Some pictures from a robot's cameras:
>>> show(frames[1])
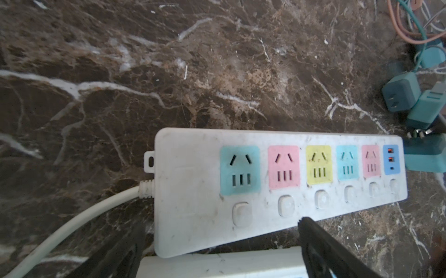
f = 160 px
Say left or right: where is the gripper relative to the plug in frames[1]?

left

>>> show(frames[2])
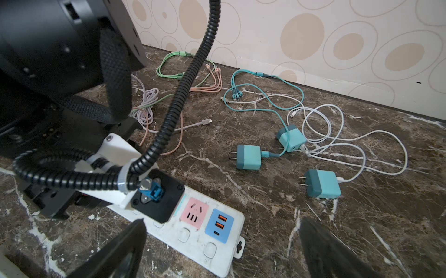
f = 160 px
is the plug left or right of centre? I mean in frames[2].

right

